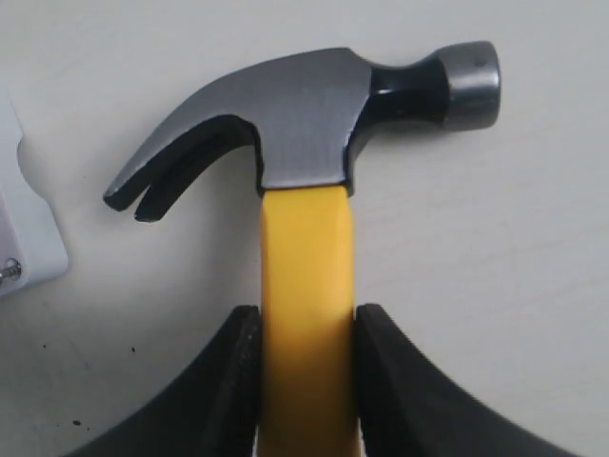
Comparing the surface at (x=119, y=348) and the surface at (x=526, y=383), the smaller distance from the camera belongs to the surface at (x=526, y=383).
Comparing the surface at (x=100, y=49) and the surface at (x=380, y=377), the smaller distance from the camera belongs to the surface at (x=380, y=377).
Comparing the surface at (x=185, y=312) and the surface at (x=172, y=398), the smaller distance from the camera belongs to the surface at (x=172, y=398).
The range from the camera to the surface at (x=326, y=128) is 0.116 metres.
